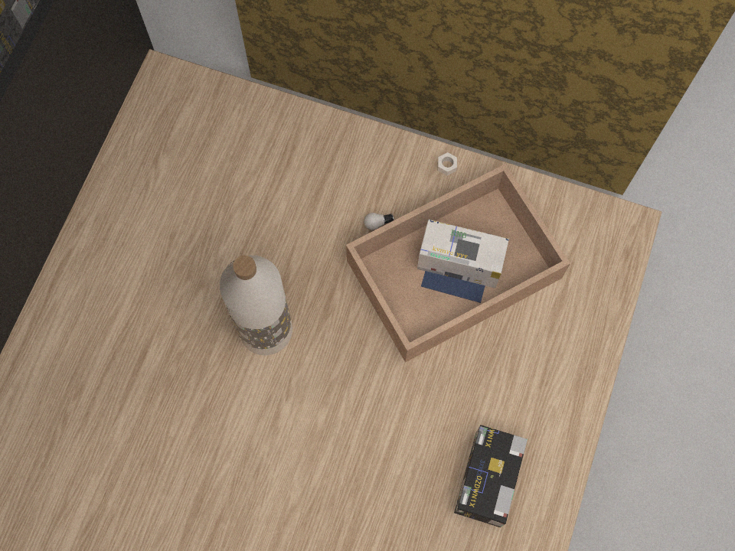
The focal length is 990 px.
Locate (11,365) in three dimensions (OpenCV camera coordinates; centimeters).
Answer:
(-57.7, 14.6, 160.9)

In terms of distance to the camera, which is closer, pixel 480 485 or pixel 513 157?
pixel 480 485

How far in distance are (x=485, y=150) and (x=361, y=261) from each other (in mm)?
985

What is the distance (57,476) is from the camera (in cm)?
155.2

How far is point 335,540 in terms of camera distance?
4.992 ft

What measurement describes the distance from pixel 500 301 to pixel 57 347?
0.720 meters

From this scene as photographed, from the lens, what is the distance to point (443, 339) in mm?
1607

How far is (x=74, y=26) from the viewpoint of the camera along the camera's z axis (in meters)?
1.497

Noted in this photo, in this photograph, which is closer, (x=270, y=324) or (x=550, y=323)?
(x=270, y=324)

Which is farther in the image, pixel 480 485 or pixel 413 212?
pixel 413 212

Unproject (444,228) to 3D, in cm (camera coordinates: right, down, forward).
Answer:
(12.4, -7.6, 160.6)

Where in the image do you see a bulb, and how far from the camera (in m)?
(377, 220), 1.665 m

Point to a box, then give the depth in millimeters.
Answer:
[462, 253], 1592 millimeters

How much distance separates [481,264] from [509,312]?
0.110 meters

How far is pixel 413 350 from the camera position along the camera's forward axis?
5.129ft

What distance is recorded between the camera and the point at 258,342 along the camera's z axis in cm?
154.1

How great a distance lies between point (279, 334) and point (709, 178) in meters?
1.389

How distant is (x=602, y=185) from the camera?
2.441 metres

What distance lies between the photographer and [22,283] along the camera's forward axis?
1610mm
